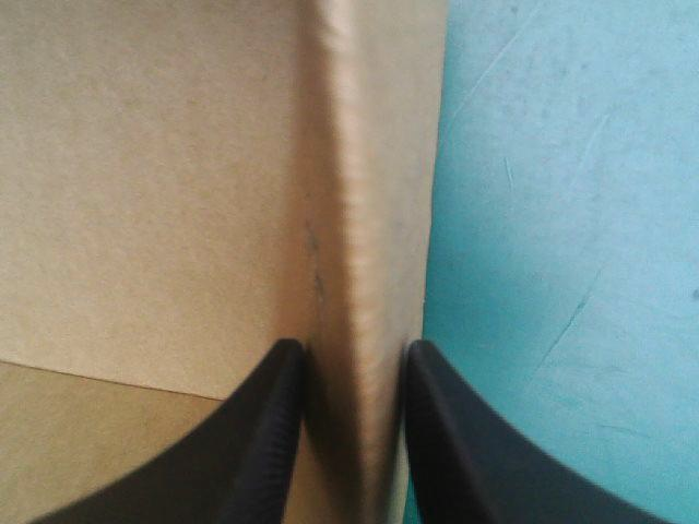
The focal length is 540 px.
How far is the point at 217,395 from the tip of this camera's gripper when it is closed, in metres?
0.115

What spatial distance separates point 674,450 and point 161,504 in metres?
0.194

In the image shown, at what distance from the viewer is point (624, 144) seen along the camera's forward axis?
18.9 cm

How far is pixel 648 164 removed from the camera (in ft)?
0.616

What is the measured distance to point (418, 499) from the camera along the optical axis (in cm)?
10.6

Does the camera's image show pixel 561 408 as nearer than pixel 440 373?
No

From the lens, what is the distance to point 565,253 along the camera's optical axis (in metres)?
0.195

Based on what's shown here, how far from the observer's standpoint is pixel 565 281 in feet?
0.643

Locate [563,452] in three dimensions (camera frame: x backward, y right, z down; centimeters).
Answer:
(-20.0, 7.9, 7.9)

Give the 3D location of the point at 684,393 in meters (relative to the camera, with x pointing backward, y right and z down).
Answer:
(-0.190, 0.117, 0.055)

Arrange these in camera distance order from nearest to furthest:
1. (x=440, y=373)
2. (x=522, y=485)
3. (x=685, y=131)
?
(x=522, y=485), (x=440, y=373), (x=685, y=131)

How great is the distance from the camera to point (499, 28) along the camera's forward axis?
0.638ft

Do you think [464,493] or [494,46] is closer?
[464,493]

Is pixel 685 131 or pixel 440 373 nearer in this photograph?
pixel 440 373

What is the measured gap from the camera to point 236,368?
215 mm

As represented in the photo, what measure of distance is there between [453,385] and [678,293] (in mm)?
133

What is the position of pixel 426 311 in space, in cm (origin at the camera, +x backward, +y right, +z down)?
(-20.7, 3.0, 2.9)

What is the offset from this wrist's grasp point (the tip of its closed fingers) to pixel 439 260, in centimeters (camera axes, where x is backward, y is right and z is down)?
(-8.2, 3.3, -2.3)

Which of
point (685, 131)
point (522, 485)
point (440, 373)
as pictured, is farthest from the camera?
point (685, 131)

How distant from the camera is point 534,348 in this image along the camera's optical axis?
20.0cm

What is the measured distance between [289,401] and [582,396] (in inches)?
5.45

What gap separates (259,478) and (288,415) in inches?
1.08

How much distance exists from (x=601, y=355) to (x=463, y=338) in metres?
0.048

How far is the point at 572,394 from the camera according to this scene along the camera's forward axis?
0.198 meters

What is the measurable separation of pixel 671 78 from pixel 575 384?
112mm

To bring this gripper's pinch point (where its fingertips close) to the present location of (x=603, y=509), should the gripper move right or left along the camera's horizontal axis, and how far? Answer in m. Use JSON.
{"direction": "right", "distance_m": 0.028}

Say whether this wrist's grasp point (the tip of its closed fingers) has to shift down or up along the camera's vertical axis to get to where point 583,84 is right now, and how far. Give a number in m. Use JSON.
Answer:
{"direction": "up", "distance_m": 0.085}
